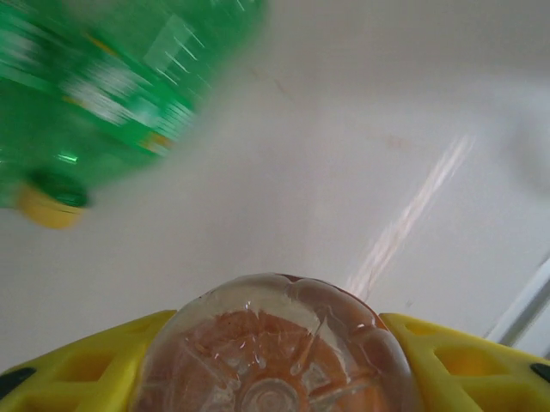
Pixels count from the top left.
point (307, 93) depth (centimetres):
19
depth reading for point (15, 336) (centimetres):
22
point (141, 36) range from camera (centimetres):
14
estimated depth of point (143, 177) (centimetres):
20
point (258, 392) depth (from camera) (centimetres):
6
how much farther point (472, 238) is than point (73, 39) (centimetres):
7
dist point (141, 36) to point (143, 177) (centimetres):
9
